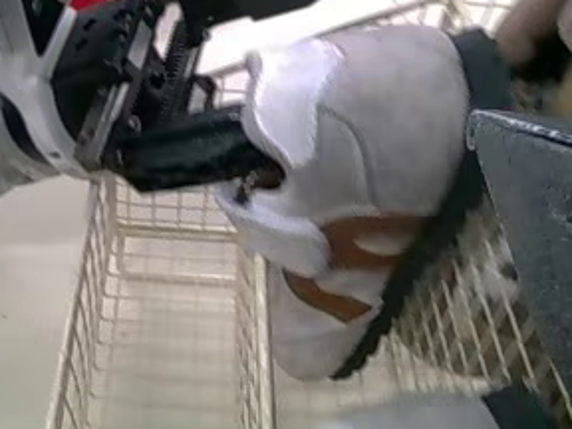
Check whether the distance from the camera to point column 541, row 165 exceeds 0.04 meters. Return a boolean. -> true
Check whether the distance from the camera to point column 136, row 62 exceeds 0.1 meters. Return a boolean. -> true
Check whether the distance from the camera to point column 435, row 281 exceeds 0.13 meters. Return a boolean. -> true
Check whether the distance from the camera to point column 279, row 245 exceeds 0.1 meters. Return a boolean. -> true
